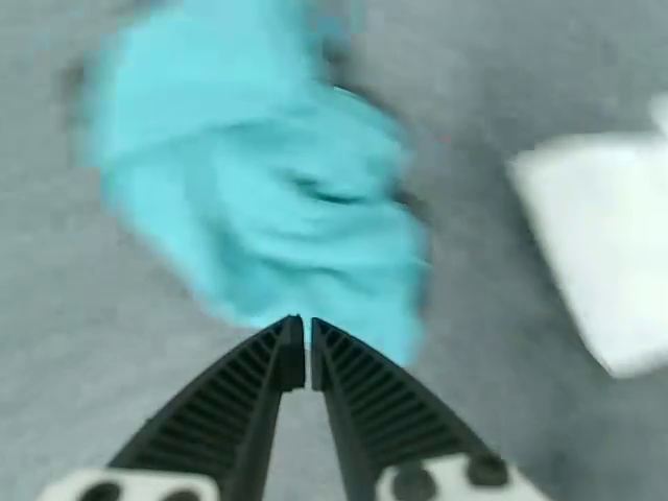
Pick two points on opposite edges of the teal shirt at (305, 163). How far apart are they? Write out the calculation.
Real span ≈ 14.7 cm
Edge pixels: (169, 261), (381, 109)
Span in the image = sqrt((381 - 169)^2 + (261 - 109)^2) = 261 px
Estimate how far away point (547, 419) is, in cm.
27.3
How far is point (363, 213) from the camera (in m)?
0.256
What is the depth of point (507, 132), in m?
0.283
